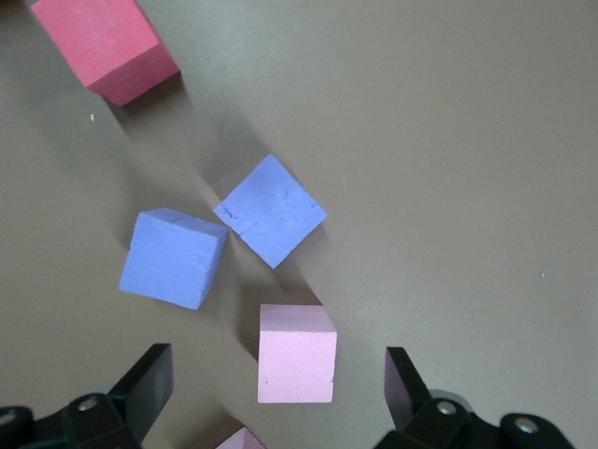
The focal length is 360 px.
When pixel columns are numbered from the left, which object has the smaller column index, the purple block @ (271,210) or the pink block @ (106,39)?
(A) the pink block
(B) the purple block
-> A
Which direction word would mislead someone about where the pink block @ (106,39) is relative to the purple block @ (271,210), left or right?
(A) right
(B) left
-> A
